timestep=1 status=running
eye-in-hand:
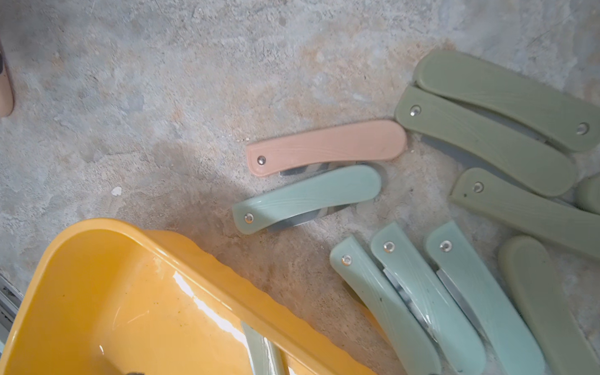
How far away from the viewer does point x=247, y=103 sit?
20.7 centimetres
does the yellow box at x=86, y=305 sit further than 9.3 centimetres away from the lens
yes
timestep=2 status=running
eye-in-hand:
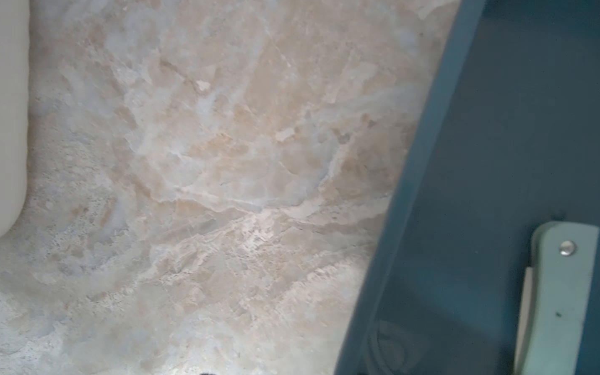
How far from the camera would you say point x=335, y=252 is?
15.1 centimetres
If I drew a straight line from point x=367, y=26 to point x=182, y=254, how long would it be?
15.4 centimetres
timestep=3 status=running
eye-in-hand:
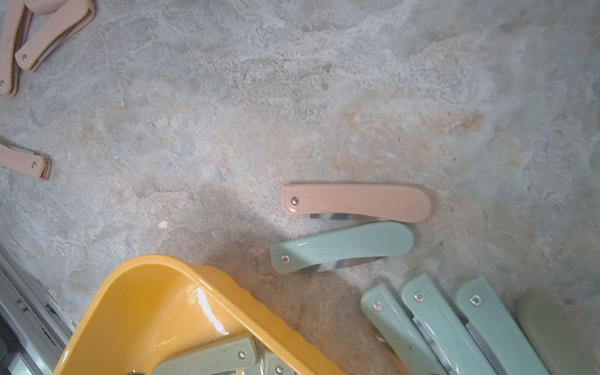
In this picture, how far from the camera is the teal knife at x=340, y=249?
19.6 centimetres
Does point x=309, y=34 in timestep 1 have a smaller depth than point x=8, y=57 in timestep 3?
yes
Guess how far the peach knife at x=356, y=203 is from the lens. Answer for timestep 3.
19.9 centimetres
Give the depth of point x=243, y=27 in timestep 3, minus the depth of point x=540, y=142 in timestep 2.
10.9 centimetres
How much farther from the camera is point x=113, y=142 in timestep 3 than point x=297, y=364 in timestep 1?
8.0 centimetres
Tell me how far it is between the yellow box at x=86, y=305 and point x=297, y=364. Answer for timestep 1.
15.5 centimetres
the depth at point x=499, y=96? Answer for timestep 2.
14.3 centimetres
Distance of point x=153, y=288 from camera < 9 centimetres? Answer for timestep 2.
no
